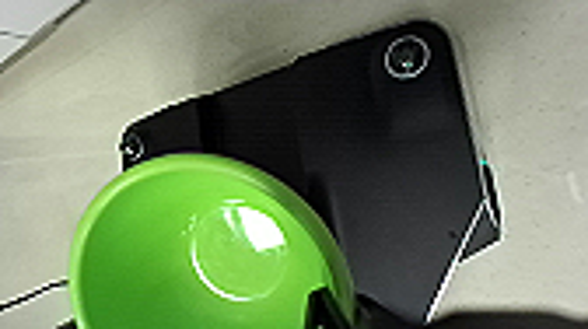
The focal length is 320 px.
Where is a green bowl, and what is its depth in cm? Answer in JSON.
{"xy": [204, 250], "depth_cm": 17.5}
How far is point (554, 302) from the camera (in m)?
0.60
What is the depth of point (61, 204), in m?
1.30
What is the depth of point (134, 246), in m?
0.16
